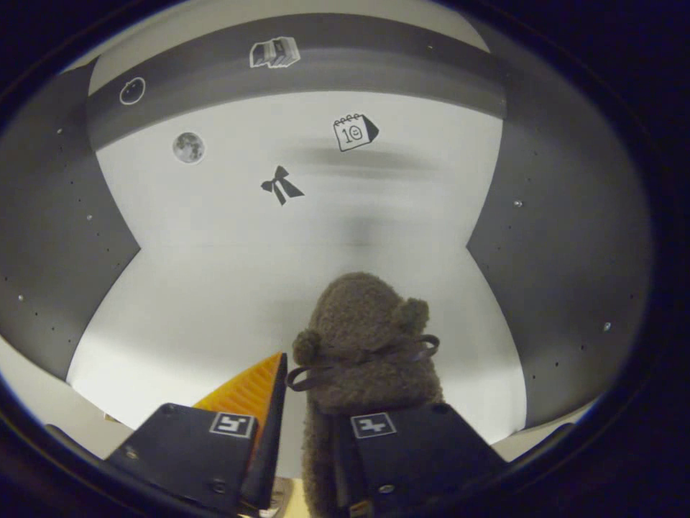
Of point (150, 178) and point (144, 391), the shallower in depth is point (144, 391).
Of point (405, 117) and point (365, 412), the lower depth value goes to point (365, 412).
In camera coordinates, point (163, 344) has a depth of 15.2 cm.
